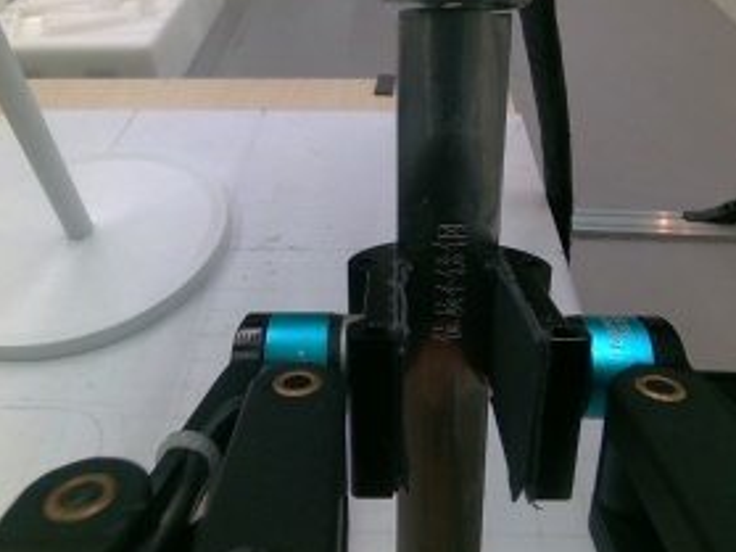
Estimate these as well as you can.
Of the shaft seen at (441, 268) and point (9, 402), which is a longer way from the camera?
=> point (9, 402)
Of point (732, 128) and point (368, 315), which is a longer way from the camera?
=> point (732, 128)
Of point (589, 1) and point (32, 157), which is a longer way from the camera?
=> point (589, 1)
